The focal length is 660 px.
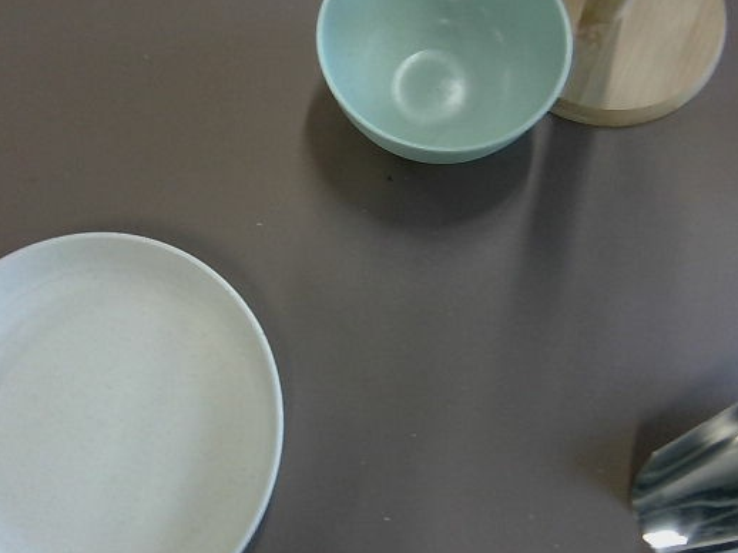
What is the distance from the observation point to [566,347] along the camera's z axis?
0.358 meters

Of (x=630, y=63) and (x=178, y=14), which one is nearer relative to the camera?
(x=630, y=63)

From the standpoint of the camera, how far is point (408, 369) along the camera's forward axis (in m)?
0.357

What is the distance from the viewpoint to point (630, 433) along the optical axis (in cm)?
34.5

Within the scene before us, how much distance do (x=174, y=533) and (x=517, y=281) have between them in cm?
22.5

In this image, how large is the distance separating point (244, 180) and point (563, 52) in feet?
0.625

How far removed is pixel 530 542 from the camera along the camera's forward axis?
0.333 meters

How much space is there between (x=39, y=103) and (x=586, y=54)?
0.330 metres

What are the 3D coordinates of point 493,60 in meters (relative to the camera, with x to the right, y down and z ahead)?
(0.073, -0.126, 0.383)

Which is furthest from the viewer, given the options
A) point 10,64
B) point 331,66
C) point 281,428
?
point 10,64

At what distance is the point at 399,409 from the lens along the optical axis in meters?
0.352

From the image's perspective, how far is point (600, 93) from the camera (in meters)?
0.386

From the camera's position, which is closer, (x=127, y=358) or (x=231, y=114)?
(x=127, y=358)

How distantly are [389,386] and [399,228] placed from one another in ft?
0.296

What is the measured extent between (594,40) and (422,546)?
306 mm

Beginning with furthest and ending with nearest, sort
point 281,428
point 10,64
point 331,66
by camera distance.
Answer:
point 10,64, point 331,66, point 281,428

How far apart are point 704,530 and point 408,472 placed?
0.485ft

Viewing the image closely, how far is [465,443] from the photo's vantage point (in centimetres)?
34.6

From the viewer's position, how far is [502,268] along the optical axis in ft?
1.213

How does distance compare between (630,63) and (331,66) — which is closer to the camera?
(331,66)

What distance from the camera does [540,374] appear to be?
13.95 inches

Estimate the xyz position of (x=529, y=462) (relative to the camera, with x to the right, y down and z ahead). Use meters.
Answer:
(0.084, 0.098, 0.343)

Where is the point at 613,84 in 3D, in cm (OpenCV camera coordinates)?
(14.4, -11.3, 38.7)
